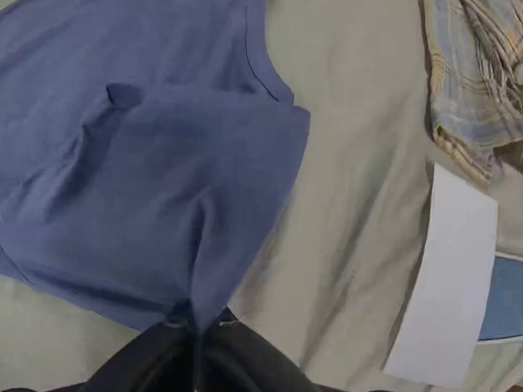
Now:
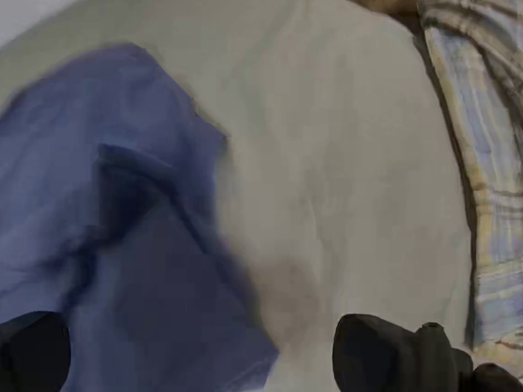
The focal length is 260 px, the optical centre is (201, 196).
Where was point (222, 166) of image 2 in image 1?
out of view
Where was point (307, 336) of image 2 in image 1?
[313, 67]
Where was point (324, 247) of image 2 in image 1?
[327, 35]
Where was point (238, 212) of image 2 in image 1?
[276, 11]
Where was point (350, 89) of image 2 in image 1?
out of view
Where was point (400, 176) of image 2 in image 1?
[380, 28]
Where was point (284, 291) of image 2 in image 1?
[300, 44]
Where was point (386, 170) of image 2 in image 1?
[372, 22]
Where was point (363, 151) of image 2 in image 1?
[359, 12]
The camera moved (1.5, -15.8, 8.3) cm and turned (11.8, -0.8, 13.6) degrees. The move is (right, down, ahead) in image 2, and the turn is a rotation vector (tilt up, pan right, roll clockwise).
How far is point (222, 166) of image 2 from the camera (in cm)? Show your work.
Match in image 1: out of view, so can't triangulate
Estimated depth ~ 17.5 cm
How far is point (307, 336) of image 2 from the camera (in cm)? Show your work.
Match in image 1: (313, 67)
Lens distortion: too large to triangulate
Estimated depth ~ 11.7 cm
